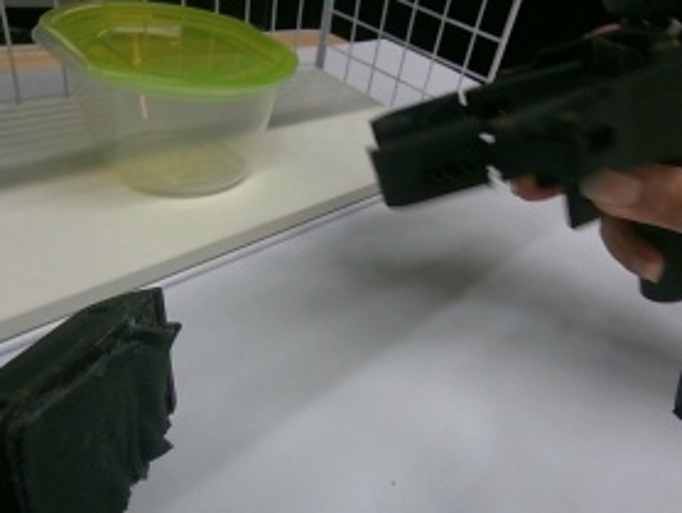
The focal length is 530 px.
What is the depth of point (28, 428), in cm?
5.6
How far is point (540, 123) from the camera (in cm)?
16.8
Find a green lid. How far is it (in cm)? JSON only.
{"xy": [155, 47], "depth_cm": 27.0}
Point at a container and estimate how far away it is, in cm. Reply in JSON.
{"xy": [177, 148], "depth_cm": 24.1}
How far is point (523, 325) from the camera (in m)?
0.268
